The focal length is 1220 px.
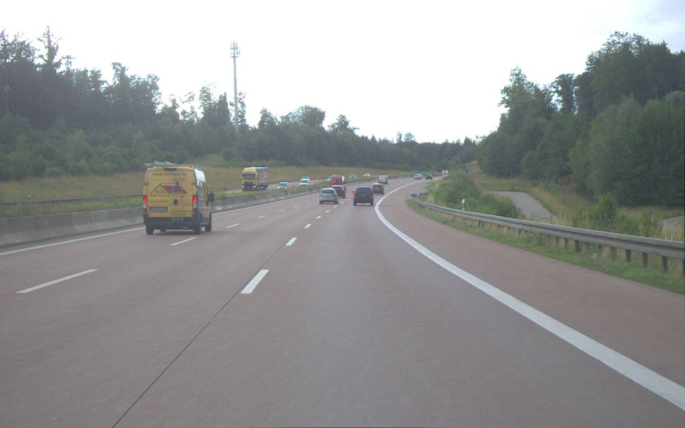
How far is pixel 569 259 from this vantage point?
94.9 ft

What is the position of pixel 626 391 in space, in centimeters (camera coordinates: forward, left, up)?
(965, -226, -143)

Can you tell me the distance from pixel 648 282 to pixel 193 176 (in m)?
23.9

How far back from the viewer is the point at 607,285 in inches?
824

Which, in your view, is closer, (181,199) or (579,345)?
(579,345)

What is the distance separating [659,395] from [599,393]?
1.49ft

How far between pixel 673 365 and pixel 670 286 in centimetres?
957

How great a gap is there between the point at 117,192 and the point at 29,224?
2033 centimetres

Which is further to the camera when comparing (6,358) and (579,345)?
(579,345)

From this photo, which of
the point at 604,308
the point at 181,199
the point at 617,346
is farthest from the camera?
the point at 181,199

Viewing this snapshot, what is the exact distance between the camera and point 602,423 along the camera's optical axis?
27.1 feet

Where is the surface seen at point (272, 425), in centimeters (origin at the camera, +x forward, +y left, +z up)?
(824, 46, -144)

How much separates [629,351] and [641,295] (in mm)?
7039

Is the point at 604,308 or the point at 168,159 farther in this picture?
the point at 168,159

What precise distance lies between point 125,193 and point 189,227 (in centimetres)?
2007

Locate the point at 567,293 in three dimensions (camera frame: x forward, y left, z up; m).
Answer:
(19.18, -3.56, -1.30)

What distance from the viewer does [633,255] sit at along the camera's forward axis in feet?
83.6

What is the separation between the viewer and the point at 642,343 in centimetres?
1277

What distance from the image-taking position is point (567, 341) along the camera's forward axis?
42.4ft

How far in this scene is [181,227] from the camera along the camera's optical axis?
43.9 meters

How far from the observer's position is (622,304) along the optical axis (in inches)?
680

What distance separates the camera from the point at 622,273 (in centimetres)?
2380

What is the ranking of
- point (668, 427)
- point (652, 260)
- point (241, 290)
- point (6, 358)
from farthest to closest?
1. point (652, 260)
2. point (241, 290)
3. point (6, 358)
4. point (668, 427)
